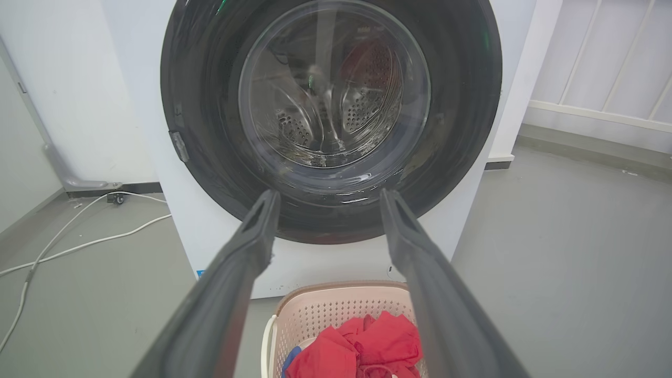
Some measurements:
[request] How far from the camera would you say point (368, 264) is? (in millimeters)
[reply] roughly 605 mm
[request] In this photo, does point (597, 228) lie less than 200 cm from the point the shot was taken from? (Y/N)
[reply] Y
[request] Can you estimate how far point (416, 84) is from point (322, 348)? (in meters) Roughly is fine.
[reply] roughly 0.48 m
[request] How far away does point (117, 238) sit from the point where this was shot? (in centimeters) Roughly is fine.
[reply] roughly 85 cm
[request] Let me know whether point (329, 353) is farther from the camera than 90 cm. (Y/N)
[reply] N
